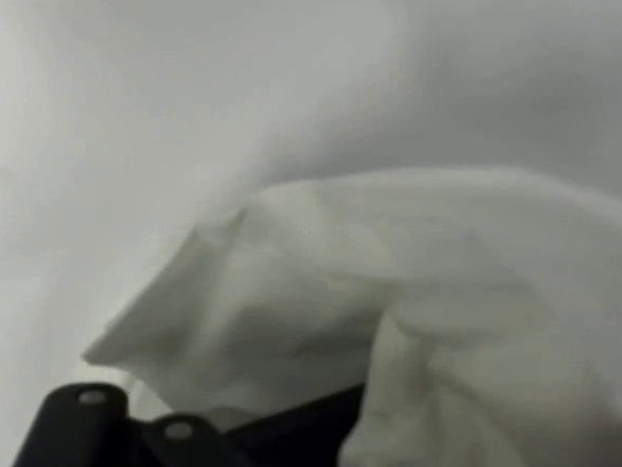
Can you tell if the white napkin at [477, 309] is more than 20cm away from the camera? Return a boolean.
False

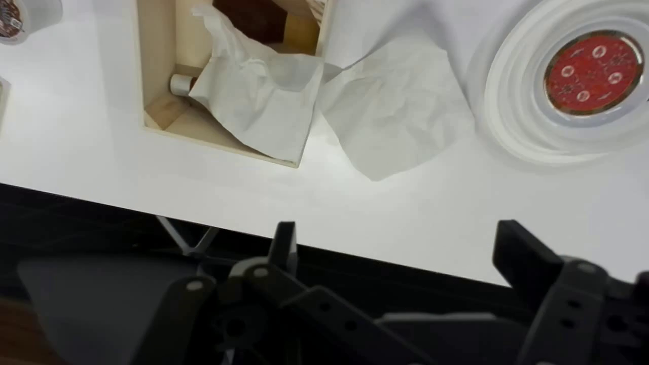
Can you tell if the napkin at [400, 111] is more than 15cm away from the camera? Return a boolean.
True

